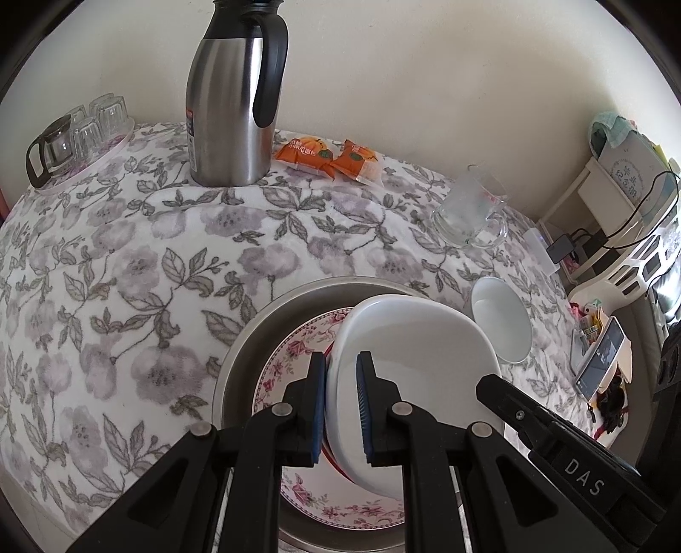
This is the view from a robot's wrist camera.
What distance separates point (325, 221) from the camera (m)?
0.328m
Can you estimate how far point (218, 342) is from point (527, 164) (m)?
0.741m
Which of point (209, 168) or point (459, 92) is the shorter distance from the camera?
point (209, 168)
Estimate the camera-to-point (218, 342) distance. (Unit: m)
0.225m
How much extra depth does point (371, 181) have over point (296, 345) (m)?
0.180m
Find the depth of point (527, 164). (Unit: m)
0.474m
